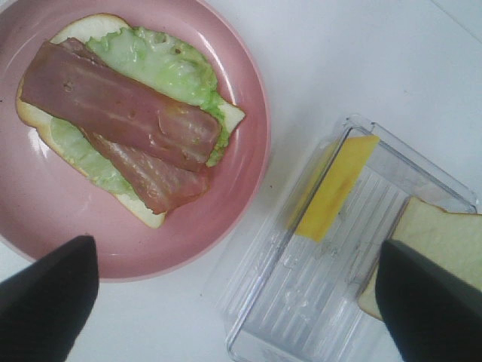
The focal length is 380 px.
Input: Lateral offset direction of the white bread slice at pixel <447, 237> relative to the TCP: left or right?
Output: Pretty sure it's right.
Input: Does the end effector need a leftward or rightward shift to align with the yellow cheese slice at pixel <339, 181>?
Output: Confirmed: right.
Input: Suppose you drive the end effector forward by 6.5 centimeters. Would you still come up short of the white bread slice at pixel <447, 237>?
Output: yep
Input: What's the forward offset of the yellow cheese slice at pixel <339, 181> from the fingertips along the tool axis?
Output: Roughly 126 millimeters.
